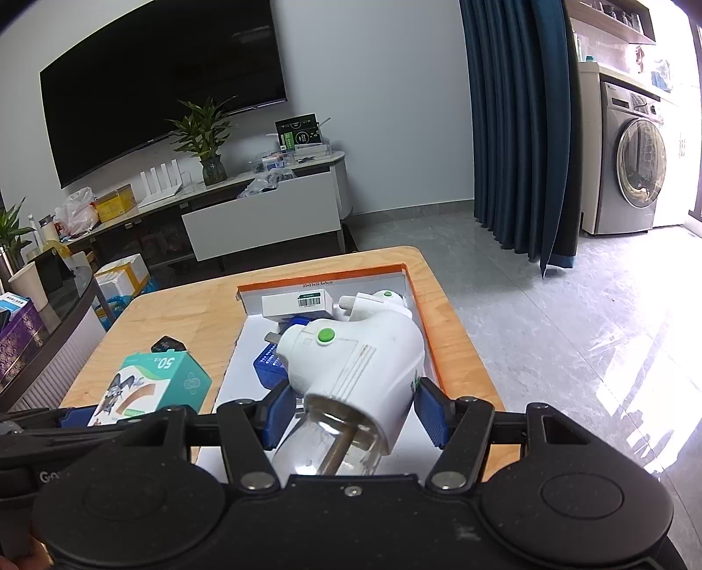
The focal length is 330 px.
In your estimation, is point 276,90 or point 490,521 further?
point 276,90

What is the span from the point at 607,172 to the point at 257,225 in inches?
63.47

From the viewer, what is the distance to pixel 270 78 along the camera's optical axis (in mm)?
1173

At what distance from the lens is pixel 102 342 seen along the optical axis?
1.491 feet

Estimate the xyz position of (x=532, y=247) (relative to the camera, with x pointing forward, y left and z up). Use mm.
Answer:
(1147, -713, 233)

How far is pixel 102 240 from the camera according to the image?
1.197 metres

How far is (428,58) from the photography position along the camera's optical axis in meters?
1.202

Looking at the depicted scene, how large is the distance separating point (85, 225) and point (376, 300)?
5.280 ft

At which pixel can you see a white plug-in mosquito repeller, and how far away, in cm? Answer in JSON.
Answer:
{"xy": [359, 368], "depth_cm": 11.1}

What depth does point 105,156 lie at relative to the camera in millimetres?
1202

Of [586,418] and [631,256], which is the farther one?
[631,256]

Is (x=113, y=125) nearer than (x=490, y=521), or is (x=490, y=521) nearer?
(x=490, y=521)

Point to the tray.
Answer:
(421,315)

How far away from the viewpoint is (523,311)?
95.3cm

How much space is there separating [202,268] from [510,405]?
1.512m

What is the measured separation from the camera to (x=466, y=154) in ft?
4.956

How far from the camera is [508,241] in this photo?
1291mm

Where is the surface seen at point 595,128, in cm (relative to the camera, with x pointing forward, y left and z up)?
(102.1, -111.3, 81.8)

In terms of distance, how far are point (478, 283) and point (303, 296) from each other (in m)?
0.920
